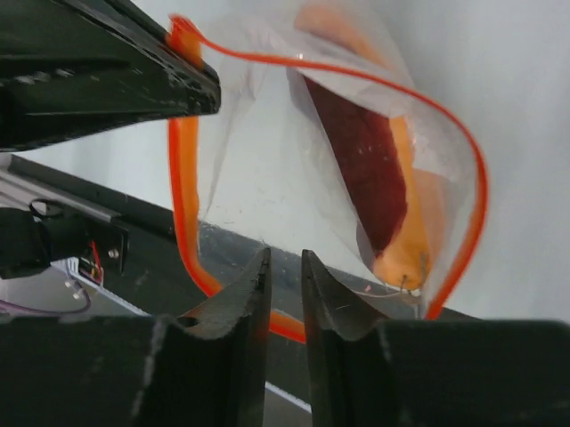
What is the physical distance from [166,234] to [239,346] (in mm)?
439

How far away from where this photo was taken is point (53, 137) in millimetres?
126

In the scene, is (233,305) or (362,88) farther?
(362,88)

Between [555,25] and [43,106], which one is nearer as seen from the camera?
[43,106]

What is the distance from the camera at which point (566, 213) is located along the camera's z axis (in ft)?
0.855

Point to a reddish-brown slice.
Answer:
[365, 173]

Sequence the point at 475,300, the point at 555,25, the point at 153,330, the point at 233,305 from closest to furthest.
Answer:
1. the point at 153,330
2. the point at 233,305
3. the point at 555,25
4. the point at 475,300

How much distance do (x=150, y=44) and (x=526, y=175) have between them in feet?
0.930

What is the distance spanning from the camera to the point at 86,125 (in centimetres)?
12.8

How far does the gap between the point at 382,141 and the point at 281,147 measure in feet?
0.386

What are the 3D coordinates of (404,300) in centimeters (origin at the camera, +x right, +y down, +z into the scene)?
(11.4, 8.3, 32.6)

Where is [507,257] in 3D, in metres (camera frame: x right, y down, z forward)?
(0.185, 0.038, 0.283)

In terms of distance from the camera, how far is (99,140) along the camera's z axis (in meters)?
0.514

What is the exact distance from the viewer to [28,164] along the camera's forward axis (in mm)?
628

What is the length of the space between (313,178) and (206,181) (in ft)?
0.470

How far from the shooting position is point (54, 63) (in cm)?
10.9

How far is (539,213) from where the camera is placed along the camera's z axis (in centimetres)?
26.9

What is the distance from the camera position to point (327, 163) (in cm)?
34.8
